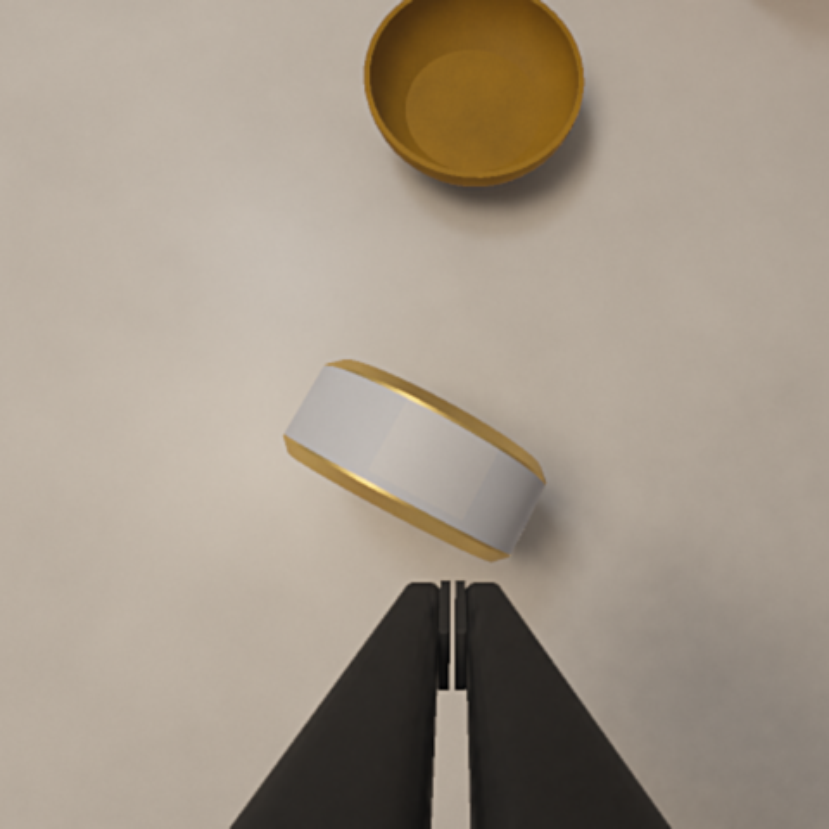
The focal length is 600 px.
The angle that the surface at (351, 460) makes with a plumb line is 73 deg.
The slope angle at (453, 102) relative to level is 0 deg.
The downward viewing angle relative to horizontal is 80 deg.
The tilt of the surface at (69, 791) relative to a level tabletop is 0 deg.
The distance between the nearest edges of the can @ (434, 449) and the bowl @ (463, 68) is 8.9 cm.
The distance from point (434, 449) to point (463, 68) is 19.5 cm.
